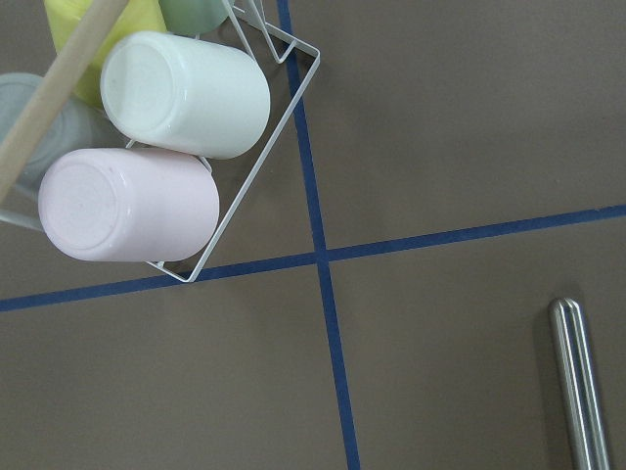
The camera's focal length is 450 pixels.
Compared to the surface at 109,145, how much farther from the lens is the surface at 557,258? (Unit: cm) Answer: The difference in camera distance, the surface at 557,258 minus the surface at 109,145, is 10.0cm.
Can you tell if the surface at 569,345 is closer to the camera than the surface at 64,217? Answer: No
Let me know the depth of the surface at 496,119. (Unit: cm) Answer: Seen from the camera, the surface at 496,119 lies at a depth of 39.0cm.
What distance is the surface at 298,232 from the camera at? (Unit: cm) Answer: The distance from the camera to the surface at 298,232 is 38.3cm.
distance camera the surface at 25,31
(Unit: cm) Answer: The surface at 25,31 is at a depth of 41.0cm.
